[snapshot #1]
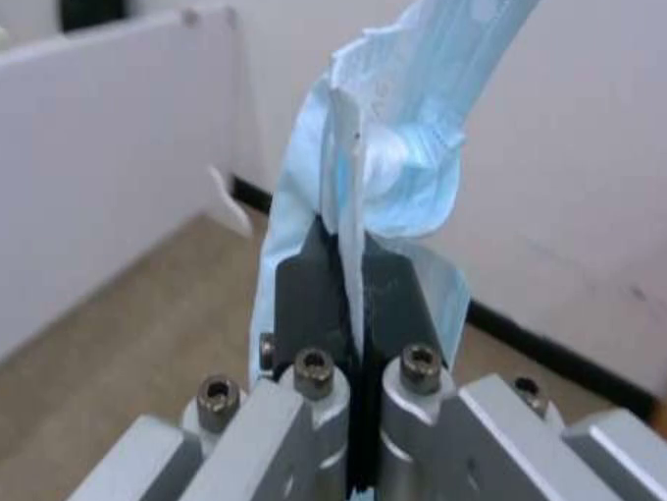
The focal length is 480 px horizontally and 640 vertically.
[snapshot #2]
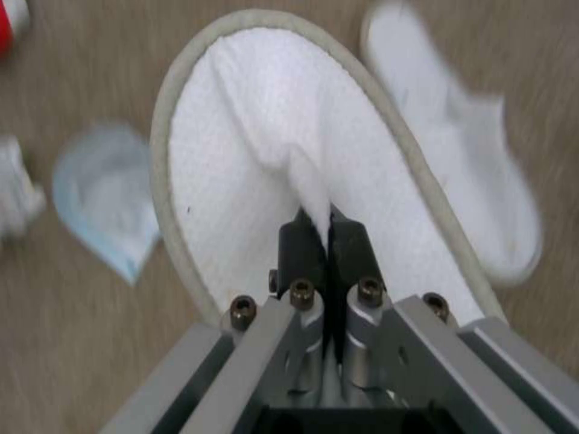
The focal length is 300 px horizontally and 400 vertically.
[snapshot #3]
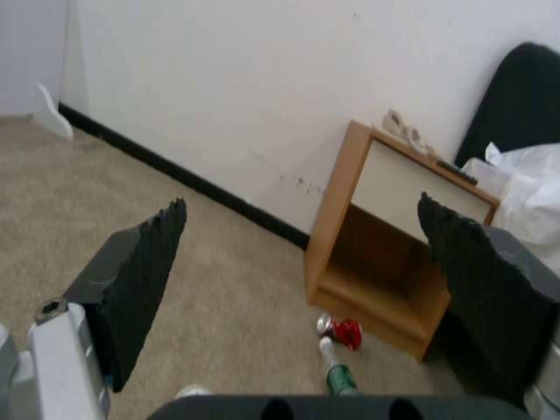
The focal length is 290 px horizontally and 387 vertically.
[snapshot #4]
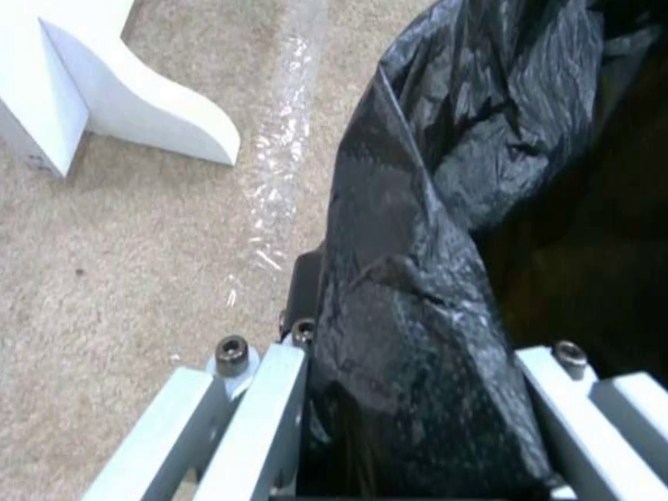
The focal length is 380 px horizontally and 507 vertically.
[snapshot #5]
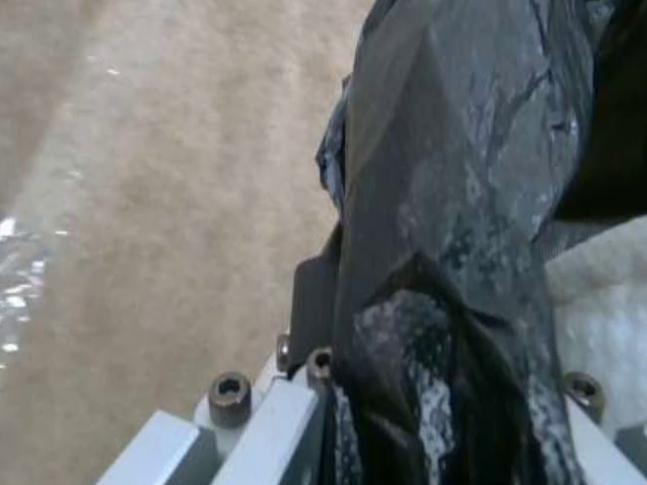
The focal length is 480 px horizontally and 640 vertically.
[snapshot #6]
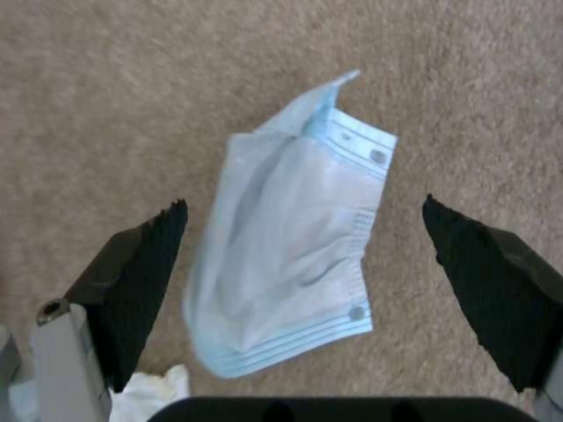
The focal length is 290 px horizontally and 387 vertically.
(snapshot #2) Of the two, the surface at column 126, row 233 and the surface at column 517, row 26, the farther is the surface at column 517, row 26.
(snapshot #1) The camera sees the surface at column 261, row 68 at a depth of 47 in.
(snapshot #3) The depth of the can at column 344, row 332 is 31 in.
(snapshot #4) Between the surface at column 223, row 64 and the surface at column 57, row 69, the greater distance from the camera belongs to the surface at column 223, row 64.
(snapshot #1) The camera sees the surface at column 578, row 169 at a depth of 37 in.
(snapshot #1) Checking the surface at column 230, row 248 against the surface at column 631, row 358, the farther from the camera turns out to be the surface at column 230, row 248.
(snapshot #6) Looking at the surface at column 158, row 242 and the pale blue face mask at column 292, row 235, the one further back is the pale blue face mask at column 292, row 235.
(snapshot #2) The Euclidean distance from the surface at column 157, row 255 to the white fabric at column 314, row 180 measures 8 in.
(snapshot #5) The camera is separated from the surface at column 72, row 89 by 19 in.
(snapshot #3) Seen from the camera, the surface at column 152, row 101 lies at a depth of 43 in.
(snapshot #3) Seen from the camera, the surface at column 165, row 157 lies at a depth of 45 in.
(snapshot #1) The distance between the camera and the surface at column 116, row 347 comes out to 36 in.
